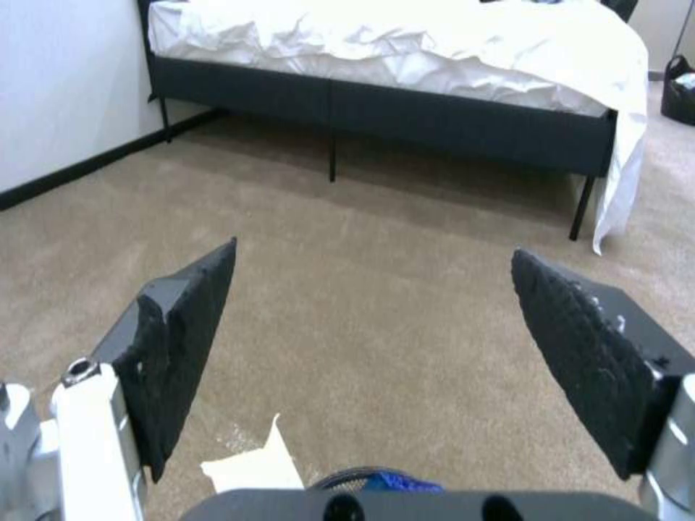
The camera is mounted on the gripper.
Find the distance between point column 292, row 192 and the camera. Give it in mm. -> 1485 millimeters
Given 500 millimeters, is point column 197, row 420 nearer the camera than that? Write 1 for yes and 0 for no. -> 0
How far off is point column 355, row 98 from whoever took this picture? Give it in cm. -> 141.6 centimeters
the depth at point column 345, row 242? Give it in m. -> 1.230 meters
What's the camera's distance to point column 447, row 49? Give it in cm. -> 122.3 centimeters
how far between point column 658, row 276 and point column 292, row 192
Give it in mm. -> 1314 millimeters
